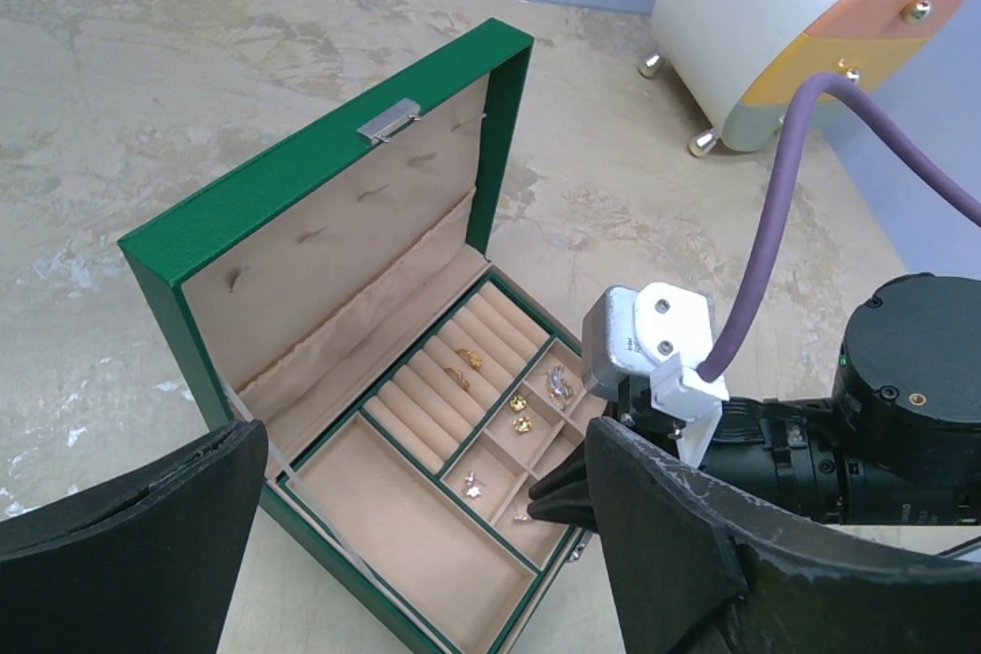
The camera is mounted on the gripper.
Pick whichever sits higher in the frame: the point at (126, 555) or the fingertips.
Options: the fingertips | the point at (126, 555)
the fingertips
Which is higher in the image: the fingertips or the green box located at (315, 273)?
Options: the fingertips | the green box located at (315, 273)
the green box located at (315, 273)
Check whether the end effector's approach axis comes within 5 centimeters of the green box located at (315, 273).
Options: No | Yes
No
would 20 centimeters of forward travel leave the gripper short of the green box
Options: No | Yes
No
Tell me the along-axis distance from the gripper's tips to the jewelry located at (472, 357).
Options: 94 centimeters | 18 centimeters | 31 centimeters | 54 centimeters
18 centimeters
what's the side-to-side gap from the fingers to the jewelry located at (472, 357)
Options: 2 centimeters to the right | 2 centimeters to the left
2 centimeters to the right
